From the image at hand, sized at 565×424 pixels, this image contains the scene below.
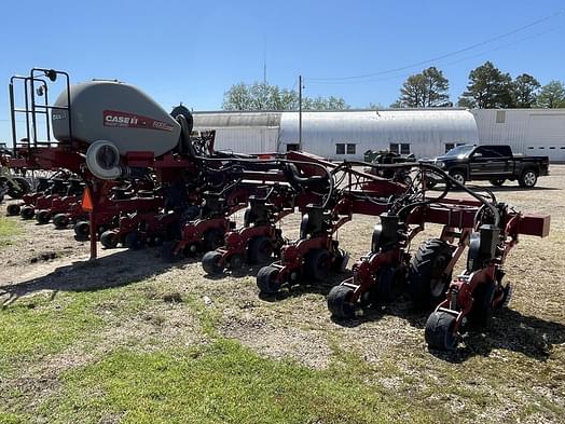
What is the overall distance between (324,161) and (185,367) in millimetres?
4647

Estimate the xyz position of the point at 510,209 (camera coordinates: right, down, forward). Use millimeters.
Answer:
(2495, -21, 5641)

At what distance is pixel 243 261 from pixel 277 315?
202 cm

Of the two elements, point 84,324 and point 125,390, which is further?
point 84,324

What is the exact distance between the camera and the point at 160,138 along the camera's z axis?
8.48m

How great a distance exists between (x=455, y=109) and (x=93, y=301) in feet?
130

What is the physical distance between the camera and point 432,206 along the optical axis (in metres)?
6.05

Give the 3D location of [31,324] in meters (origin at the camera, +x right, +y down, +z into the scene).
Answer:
(-2.46, 1.10, 4.78)

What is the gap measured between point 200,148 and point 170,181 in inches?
44.1

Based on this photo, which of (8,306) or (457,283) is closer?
(457,283)

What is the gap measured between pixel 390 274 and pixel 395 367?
1.54 meters

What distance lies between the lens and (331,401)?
3.43 meters

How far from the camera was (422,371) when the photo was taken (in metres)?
3.95

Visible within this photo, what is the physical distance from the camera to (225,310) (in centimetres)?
535

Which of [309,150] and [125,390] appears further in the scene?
[309,150]

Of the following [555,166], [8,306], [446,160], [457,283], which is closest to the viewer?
[457,283]

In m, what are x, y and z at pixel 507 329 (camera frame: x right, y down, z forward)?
(2.14, 1.12, 4.88)

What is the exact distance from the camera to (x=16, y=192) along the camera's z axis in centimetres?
1566

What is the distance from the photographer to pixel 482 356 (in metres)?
4.25

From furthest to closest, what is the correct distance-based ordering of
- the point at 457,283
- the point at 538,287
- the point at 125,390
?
the point at 538,287
the point at 457,283
the point at 125,390

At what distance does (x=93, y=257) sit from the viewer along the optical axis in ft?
25.2

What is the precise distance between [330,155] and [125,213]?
98.4 feet

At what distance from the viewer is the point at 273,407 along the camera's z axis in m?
3.32
